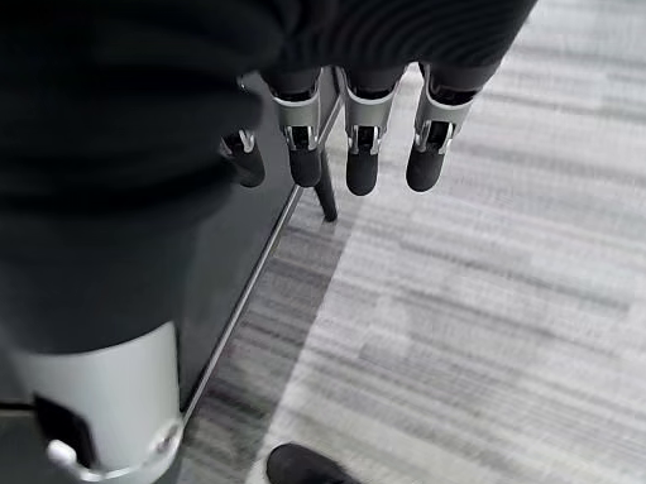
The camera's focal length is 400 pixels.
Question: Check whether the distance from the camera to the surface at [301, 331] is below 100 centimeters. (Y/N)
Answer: Y

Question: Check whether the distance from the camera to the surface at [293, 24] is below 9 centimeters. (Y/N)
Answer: Y

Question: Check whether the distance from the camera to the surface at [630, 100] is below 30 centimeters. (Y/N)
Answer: N

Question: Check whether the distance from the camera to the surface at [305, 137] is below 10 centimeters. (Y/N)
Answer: N

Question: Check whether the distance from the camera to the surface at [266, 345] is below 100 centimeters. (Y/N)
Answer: Y

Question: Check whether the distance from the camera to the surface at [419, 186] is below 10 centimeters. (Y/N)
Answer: N

